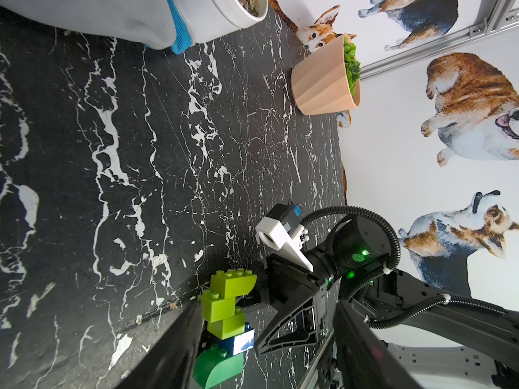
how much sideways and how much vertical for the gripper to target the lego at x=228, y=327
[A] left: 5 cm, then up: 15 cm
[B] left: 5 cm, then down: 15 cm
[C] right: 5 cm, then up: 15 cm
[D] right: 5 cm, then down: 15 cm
B
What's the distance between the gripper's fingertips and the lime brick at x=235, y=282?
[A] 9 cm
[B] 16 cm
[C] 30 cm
B
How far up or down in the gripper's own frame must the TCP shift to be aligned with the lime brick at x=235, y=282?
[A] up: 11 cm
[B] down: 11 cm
B
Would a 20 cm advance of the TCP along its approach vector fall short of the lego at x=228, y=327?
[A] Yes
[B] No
B
